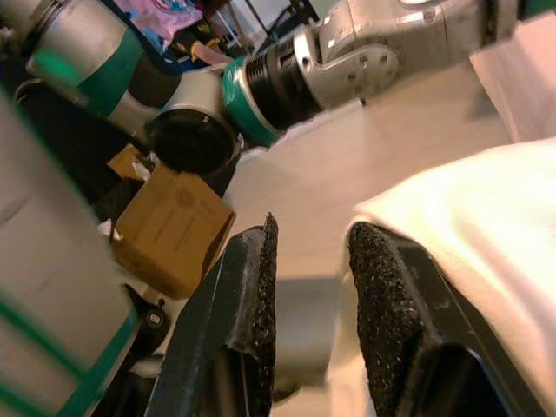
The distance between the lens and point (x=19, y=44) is 8.6 inches.
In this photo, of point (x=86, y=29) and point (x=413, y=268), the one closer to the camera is point (x=413, y=268).
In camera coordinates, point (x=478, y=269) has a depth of 3.0 inches.
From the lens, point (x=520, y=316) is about 2.7 inches away.
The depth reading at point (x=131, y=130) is 10.2 inches.
